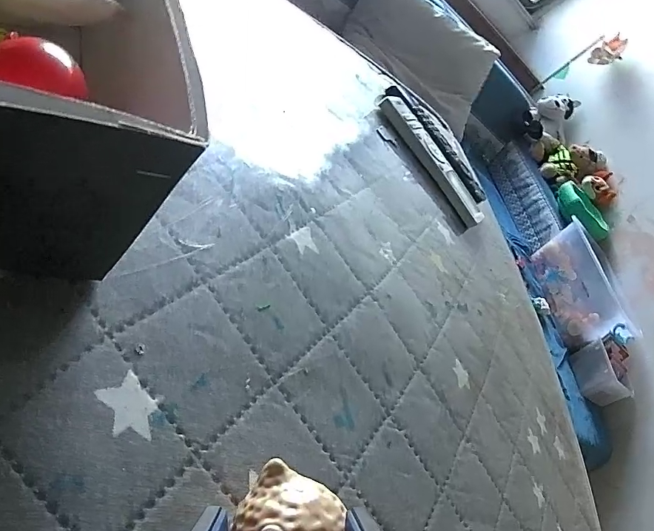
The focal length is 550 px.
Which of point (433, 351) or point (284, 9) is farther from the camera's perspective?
point (284, 9)

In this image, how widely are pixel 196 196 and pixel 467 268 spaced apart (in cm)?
29.1

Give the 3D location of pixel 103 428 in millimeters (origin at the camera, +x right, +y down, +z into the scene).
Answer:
(-71, 50, 158)

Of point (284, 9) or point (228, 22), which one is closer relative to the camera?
point (228, 22)

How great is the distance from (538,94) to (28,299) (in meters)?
2.778

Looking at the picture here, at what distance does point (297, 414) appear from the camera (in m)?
0.225

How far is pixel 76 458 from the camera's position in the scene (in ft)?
0.478

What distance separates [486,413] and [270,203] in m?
0.202

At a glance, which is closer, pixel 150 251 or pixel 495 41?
pixel 150 251

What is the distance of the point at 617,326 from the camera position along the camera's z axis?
167.2 centimetres

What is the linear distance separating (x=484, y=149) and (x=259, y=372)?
2277 mm

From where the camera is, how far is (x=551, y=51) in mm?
2595

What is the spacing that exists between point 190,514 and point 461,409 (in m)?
0.216

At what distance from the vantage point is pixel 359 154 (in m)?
0.439

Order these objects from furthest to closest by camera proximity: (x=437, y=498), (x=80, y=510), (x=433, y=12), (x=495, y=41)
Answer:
1. (x=495, y=41)
2. (x=433, y=12)
3. (x=437, y=498)
4. (x=80, y=510)

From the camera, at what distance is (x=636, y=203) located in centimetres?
200.2

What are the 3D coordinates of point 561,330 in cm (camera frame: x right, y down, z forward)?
(80.2, 19.1, 175.1)

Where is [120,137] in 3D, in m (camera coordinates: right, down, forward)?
(-0.053, -0.035, 0.135)

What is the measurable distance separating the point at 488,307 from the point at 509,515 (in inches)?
7.86

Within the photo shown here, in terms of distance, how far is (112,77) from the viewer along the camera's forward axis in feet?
0.727

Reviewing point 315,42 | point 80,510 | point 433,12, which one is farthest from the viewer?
point 433,12

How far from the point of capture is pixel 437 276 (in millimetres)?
417

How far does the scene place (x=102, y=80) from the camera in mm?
229
